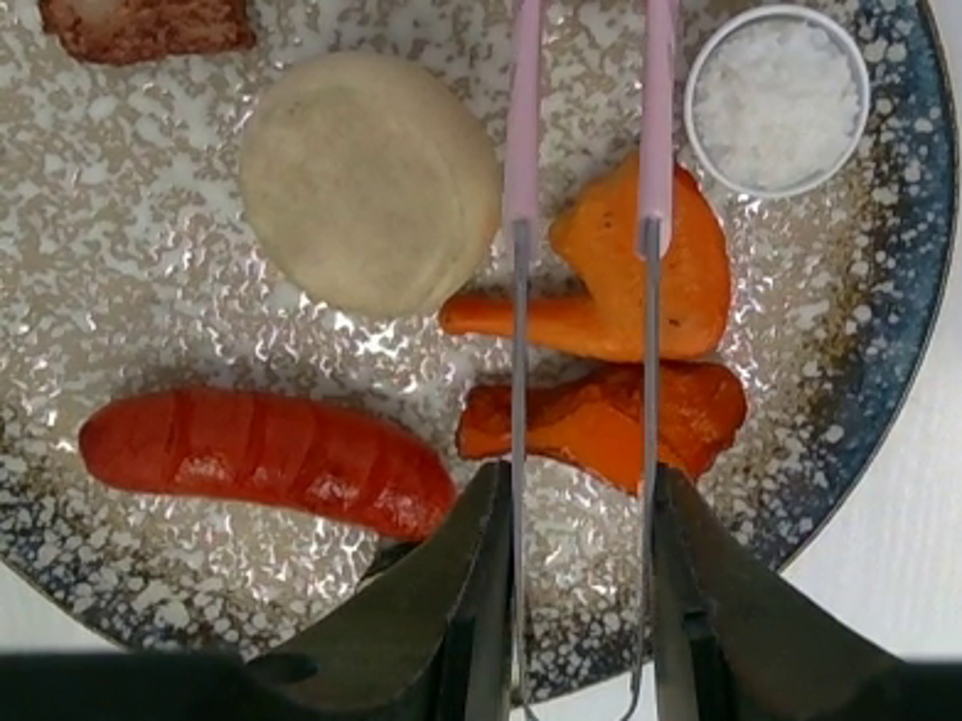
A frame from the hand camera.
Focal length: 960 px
Input: Before I do anything, I need to know how wide the food located at [367, 168] is.
Output: 0.056m.
Input: Depth of the food located at [367, 168] from the viewer?
Output: 0.200m.
